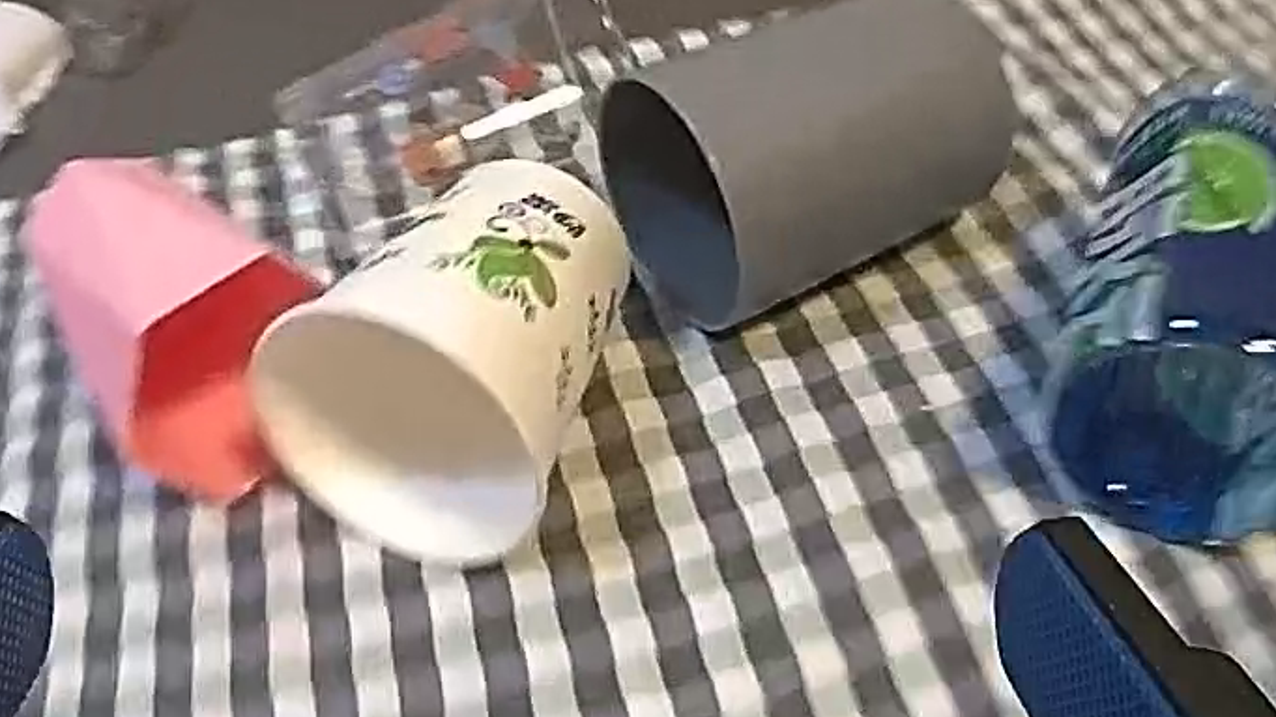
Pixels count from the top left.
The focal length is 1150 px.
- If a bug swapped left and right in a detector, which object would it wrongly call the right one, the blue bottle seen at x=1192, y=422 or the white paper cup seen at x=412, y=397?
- the white paper cup
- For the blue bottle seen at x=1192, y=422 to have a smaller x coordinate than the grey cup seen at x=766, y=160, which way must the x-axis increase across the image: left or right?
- left
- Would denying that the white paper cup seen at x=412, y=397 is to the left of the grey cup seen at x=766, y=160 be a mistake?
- yes
